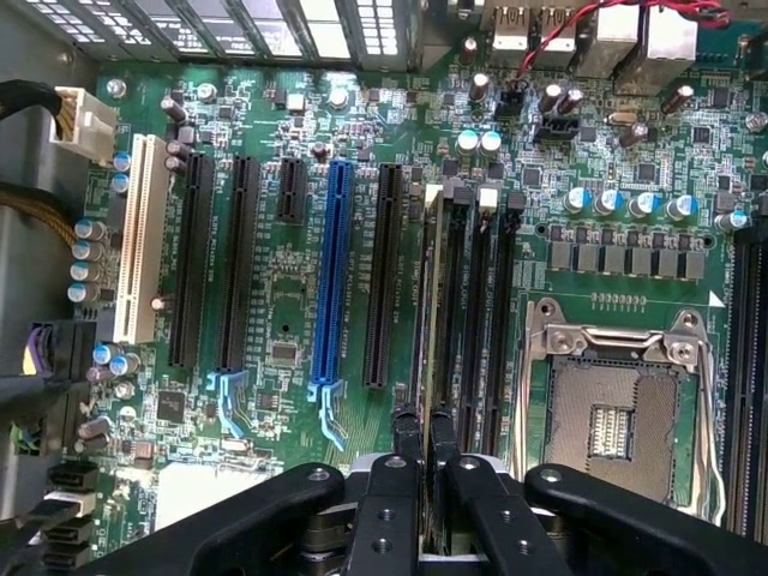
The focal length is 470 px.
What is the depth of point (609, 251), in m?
0.186
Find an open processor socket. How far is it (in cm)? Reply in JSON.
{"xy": [613, 421], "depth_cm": 18.6}
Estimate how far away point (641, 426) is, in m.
0.186
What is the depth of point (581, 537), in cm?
9.6
